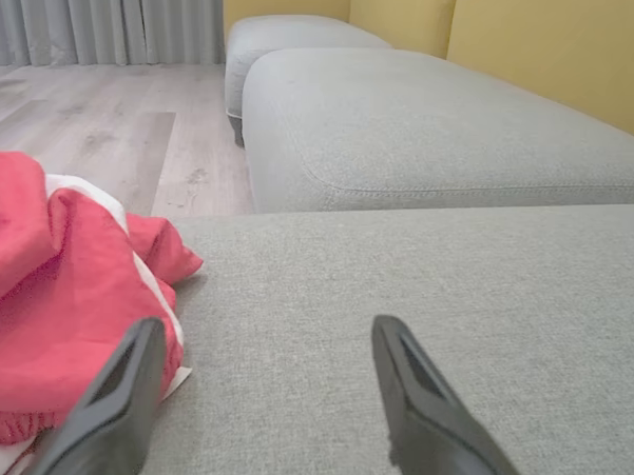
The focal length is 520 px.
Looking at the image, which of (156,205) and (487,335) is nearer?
(487,335)

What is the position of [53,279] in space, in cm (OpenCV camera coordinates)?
(-11.0, 1.7, 20.5)

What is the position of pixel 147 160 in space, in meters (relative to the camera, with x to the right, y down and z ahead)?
(-0.567, -0.258, 1.707)

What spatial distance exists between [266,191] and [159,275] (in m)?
0.61

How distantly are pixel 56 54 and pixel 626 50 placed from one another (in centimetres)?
345.5

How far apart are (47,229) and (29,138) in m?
2.00

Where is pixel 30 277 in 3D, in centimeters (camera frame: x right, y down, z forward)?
(-11.6, 1.6, 19.8)

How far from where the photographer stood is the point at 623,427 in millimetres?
229

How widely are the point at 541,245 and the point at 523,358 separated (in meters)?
0.15

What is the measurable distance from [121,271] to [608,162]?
678mm

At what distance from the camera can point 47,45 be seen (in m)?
3.37

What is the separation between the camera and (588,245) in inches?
15.55

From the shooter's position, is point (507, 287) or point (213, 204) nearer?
point (507, 287)

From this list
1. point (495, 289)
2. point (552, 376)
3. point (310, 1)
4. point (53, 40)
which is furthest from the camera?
point (53, 40)

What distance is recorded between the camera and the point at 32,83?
2.85 metres

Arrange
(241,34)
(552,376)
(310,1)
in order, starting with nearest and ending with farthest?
(552,376), (241,34), (310,1)

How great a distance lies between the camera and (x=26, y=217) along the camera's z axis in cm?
19.8

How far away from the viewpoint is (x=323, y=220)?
442mm

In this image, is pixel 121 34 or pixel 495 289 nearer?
pixel 495 289

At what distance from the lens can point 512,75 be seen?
1299 mm

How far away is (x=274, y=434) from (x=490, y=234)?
264 mm

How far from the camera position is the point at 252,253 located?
367 mm

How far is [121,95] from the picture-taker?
2.63 meters
